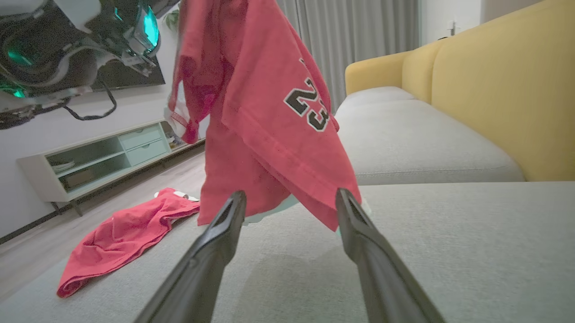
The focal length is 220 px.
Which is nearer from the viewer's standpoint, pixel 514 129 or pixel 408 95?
pixel 514 129

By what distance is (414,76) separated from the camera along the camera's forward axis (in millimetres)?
1669

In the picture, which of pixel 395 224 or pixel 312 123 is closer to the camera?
pixel 312 123

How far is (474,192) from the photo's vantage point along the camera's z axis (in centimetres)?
33.7

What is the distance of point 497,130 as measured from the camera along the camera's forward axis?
61.2 centimetres

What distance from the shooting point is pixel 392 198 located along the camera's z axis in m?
0.356

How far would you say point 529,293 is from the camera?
0.176 metres

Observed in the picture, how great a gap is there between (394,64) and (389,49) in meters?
0.966

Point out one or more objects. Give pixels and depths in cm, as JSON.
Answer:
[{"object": "red garment", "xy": [265, 112], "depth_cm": 16.1}, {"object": "grey couch seat", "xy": [448, 250], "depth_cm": 23.4}]

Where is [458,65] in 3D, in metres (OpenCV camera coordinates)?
(0.712, -0.477, 0.896)

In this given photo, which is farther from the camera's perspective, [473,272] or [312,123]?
[473,272]

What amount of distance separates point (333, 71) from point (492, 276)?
3.660 meters

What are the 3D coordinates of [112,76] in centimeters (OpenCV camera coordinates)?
(-167.6, -98.8, 206.0)

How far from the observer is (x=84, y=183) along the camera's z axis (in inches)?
68.09

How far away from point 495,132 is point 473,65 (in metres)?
0.303

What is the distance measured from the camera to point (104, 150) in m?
1.893

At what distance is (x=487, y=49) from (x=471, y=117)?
8.85 inches

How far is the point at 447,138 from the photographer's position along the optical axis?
2.021 ft
